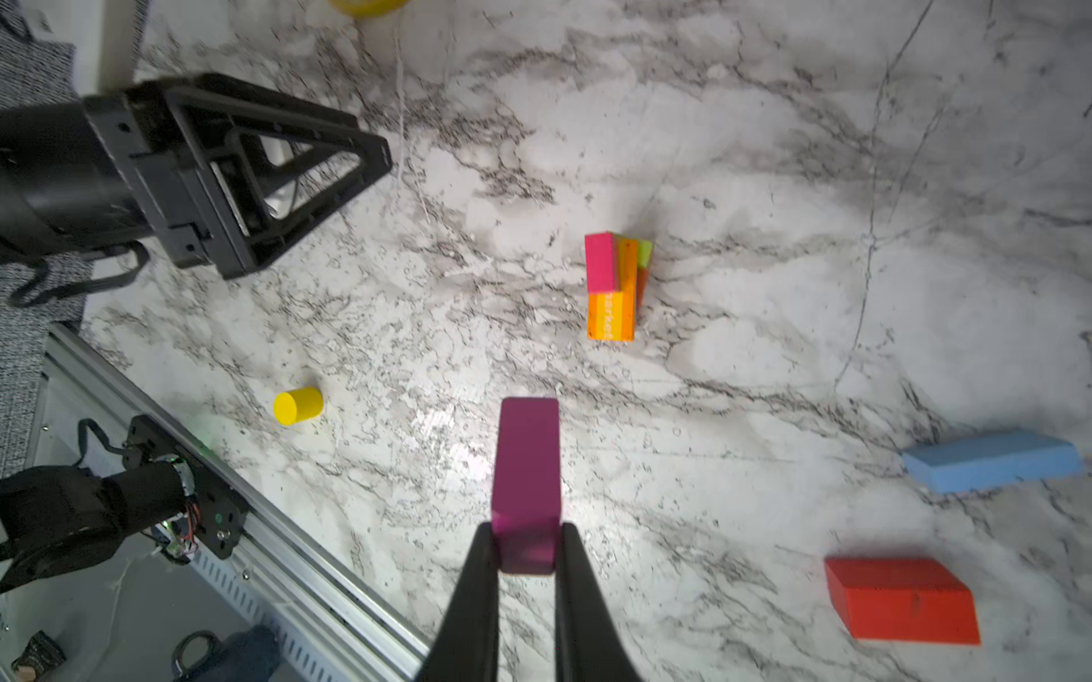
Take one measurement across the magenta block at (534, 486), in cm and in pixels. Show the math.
Real size ≈ 1.5 cm
Opposite edges: (492, 486), (561, 486)
Size in pixels = 561 - 492 = 69 px
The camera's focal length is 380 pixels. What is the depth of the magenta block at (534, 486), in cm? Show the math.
Depth = focal length * real size / size in pixels = 380 * 1.5 / 69 = 8.3 cm
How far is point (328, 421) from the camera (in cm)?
38.2
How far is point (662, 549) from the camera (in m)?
0.286
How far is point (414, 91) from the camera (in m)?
0.337
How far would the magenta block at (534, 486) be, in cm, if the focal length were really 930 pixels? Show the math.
Depth = focal length * real size / size in pixels = 930 * 1.5 / 69 = 20.2 cm
